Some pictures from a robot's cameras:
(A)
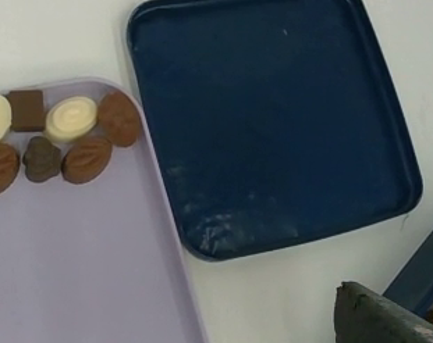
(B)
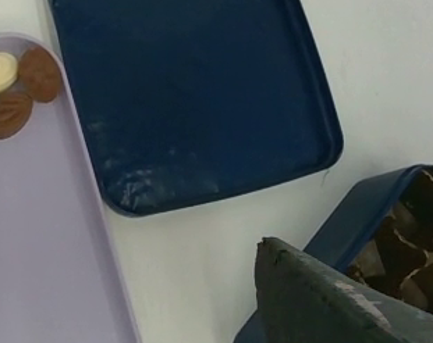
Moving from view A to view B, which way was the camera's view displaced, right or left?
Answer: Right
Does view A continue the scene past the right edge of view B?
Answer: No
